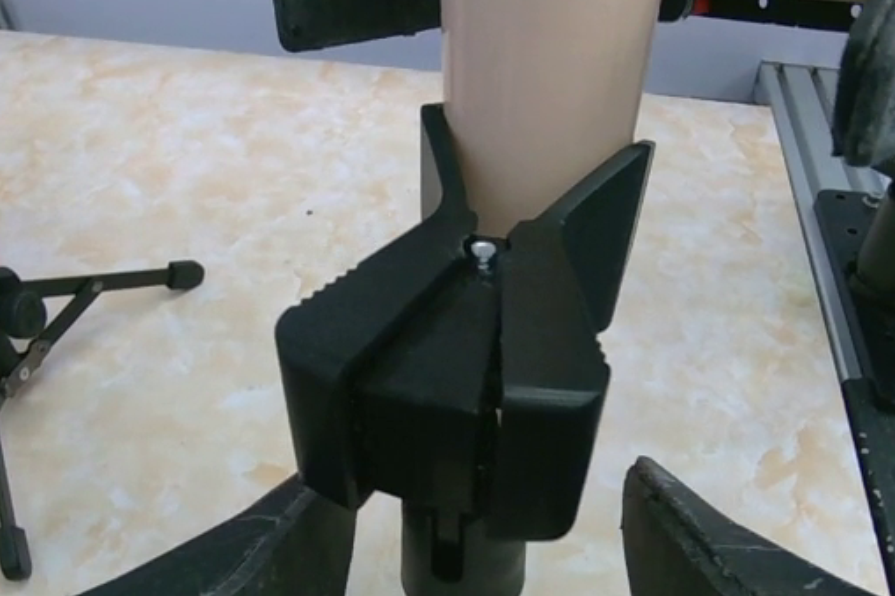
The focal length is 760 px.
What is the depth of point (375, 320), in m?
0.090
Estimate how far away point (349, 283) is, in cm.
9.6
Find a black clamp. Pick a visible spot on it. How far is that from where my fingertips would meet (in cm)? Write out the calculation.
Where the fingertips would meet: pixel (481, 477), depth ≈ 14.9 cm
Black clamp: pixel (445, 373), depth ≈ 8.9 cm
Forward = object depth - fingertip depth = 8.9 - 14.9 = -6.0 cm
Right of the fingertips ≈ -0.4 cm
Down from the fingertips ≈ -2.0 cm
Total distance = sqrt(forward^2 + right^2 + down^2) = sqrt((-6.0)^2 + (-0.4)^2 + (-2.0)^2) = 6.3 cm
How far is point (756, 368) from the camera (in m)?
0.411
